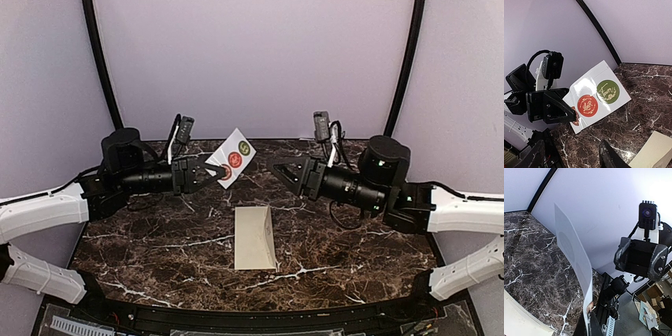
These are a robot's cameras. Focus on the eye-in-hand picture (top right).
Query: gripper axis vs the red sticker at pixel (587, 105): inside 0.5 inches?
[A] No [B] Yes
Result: [A]
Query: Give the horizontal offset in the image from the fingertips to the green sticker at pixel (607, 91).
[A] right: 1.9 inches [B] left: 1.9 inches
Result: [A]
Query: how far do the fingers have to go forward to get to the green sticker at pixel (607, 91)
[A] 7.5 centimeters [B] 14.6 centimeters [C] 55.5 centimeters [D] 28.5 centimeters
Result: [A]
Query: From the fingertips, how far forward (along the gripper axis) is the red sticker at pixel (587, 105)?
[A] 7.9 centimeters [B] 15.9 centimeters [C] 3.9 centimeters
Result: [A]
